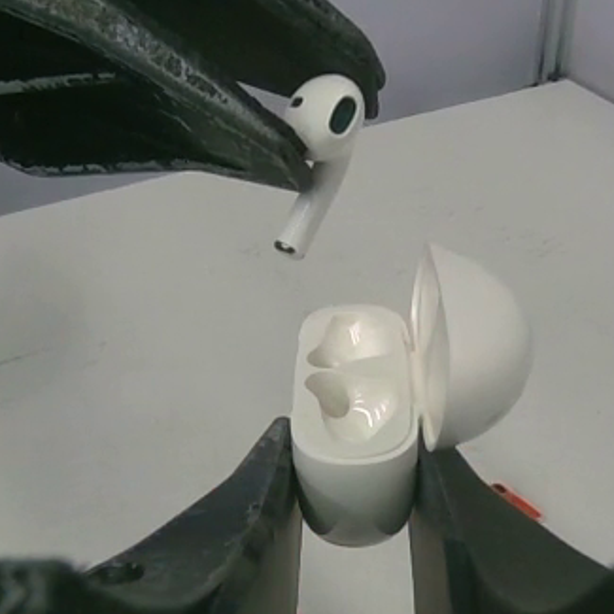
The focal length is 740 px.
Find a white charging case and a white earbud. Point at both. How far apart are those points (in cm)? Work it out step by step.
White charging case: pixel (382, 380), depth ≈ 12.5 cm
White earbud: pixel (322, 116), depth ≈ 12.3 cm
Gap in the image plane ≈ 4.5 cm
Depth gap = 12.5 - 12.3 = 0.2 cm
Total distance = √(gap in the image plane² + depth gap²) = √(4.5² + 0.2²) = 4.5 cm
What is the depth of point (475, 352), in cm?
10.9
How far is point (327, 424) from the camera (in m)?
0.119
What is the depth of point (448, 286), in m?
0.117
